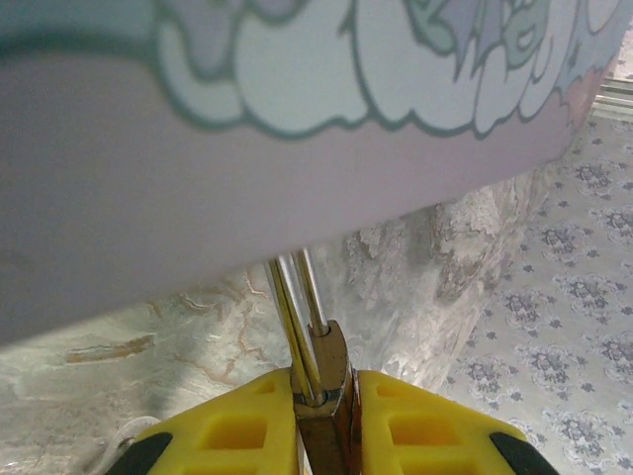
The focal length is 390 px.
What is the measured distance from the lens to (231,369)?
0.156 meters

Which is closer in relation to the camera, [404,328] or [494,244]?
[404,328]

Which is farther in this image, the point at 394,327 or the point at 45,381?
the point at 394,327

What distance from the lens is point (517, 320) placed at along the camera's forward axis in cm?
56.3

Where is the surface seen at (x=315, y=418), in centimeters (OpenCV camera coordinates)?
(-0.1, 3.1, 6.7)

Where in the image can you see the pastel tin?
(297, 129)

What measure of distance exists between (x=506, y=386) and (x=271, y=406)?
0.570 meters

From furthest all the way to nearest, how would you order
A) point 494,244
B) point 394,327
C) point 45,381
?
point 494,244, point 394,327, point 45,381

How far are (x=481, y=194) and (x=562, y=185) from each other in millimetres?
394

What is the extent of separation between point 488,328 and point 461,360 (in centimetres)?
6.3

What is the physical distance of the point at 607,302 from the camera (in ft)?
1.719

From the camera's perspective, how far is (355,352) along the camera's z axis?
243 mm

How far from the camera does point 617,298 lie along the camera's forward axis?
520 millimetres

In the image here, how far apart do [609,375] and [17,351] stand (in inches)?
24.37

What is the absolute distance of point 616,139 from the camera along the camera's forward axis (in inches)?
23.29

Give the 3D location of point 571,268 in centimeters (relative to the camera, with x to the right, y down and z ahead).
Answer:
(36.2, 4.4, 55.7)

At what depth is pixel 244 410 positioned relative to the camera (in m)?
0.070

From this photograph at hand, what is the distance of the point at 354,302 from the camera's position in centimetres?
21.3
